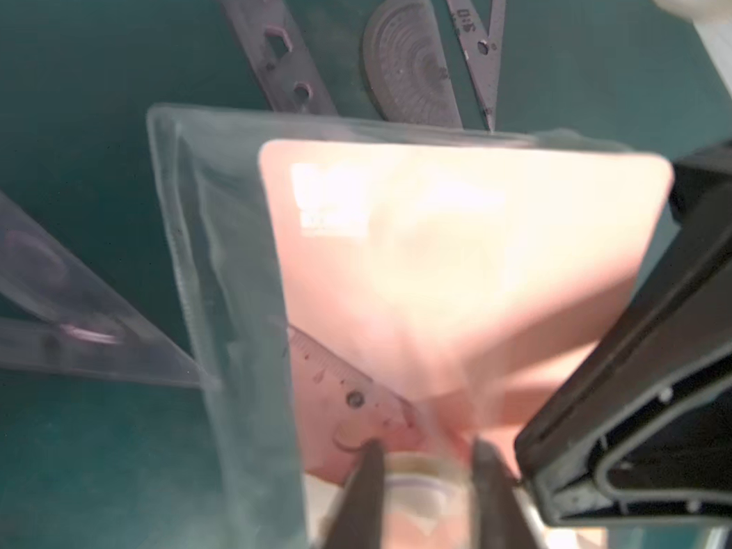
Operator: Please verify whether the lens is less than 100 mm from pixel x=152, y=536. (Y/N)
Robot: N
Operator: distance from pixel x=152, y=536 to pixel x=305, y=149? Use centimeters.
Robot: It comes to 15.9 cm.
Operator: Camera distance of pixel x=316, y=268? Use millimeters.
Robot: 94 mm, roughly.
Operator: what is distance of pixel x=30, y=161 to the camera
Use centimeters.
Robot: About 18.3 cm from the camera.
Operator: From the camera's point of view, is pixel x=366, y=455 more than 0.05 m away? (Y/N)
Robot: Y
